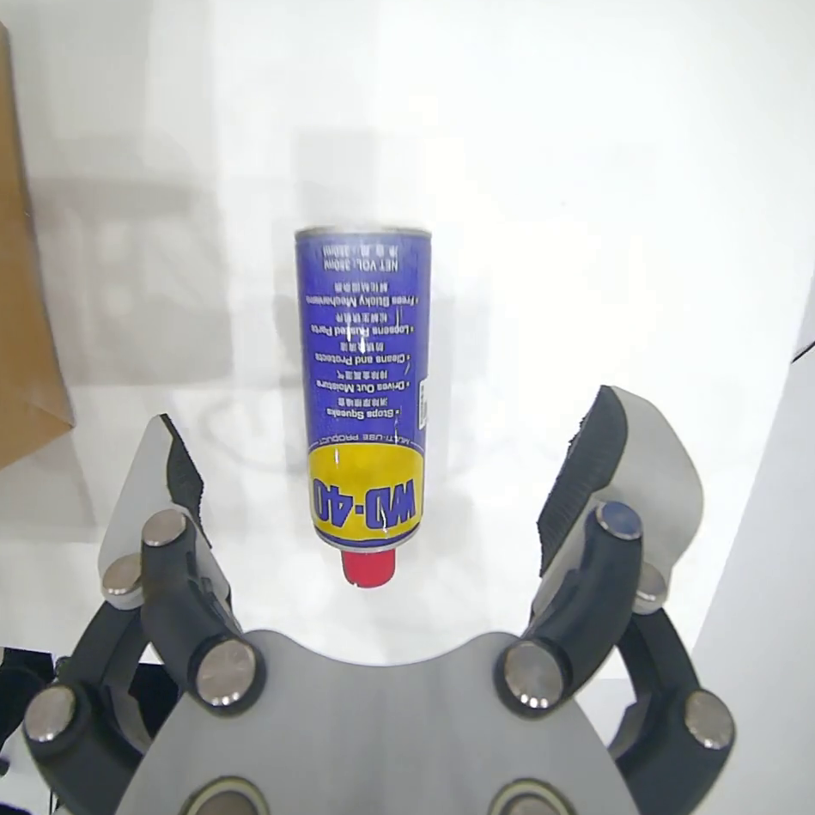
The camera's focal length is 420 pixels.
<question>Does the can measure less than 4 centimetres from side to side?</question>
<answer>no</answer>
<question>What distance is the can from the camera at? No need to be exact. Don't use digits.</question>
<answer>twenty centimetres</answer>
